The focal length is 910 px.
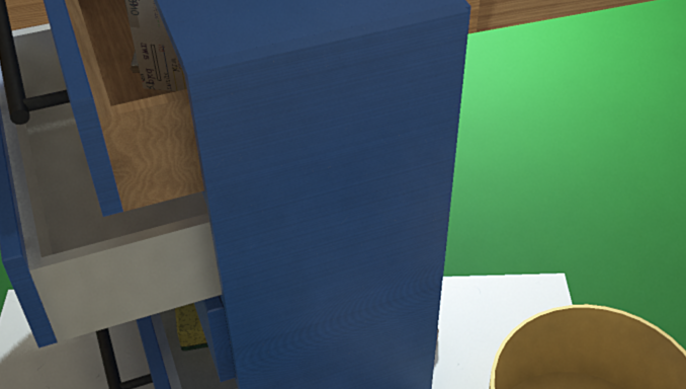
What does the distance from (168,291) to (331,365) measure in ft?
0.524

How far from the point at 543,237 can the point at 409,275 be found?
1.068ft

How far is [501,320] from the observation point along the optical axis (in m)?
0.864

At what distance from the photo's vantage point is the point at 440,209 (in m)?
0.621

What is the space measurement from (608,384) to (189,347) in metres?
0.380

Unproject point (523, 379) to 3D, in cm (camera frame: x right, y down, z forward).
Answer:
(16.2, 16.6, 80.7)

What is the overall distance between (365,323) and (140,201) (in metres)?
0.216

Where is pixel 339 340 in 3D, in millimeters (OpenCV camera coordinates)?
(-3, 110, 683)

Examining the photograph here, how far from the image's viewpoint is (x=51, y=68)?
751mm

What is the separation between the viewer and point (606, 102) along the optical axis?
3.604ft

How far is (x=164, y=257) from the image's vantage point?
0.581m

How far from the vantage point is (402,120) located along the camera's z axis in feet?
1.808

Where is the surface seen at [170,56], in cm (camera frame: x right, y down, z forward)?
(-11.3, -9.0, 59.8)

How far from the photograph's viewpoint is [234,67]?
1.578ft

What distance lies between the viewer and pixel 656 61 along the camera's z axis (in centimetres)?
115.7

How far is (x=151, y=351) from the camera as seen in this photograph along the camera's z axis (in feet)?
2.385
